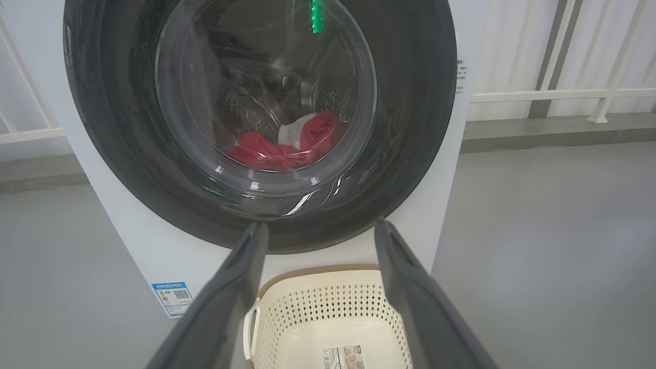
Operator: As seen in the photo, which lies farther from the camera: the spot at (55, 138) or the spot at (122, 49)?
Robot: I think the spot at (55, 138).
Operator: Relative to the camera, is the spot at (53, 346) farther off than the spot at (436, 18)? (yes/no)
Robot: Yes
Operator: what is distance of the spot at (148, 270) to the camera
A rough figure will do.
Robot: 49 cm.
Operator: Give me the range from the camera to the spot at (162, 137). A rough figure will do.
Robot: It's 38 cm away.
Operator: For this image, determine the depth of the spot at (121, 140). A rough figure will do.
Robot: Around 34 cm.
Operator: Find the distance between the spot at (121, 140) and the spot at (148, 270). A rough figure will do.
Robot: Somewhere around 27 cm.
